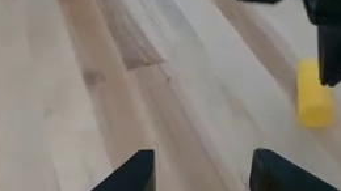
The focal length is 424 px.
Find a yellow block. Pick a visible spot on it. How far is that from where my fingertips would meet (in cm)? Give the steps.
Where the fingertips would meet: at (206, 169), depth ≈ 10.9 cm
Yellow block: at (312, 107), depth ≈ 35.9 cm
Ahead = object depth − fingertip depth = 35.9 − 10.9 = 25.0 cm
Right of the fingertips ≈ 11.5 cm
Down from the fingertips ≈ -1.0 cm
Straight-line distance = √(ahead² + right² + down²) = √(25.0² + 11.5² + (-1.0)²) = 27.5 cm
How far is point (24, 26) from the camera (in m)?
0.47
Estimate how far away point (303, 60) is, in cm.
40.5
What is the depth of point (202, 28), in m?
0.47
